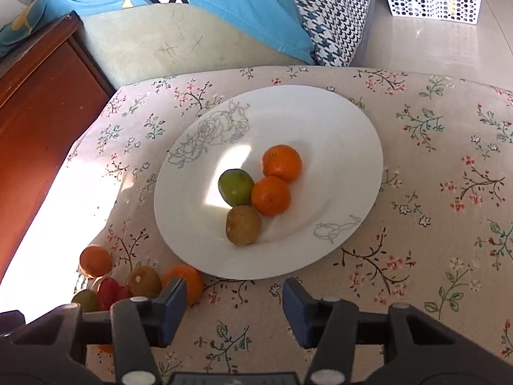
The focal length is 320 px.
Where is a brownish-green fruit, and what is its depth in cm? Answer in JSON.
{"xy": [242, 226], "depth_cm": 23.1}
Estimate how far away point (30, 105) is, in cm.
36.8
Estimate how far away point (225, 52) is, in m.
0.368
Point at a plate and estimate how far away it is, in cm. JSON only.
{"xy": [334, 136], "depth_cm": 26.8}
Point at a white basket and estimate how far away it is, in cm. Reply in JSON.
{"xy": [429, 0], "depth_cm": 77.5}
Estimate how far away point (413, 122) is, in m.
0.252
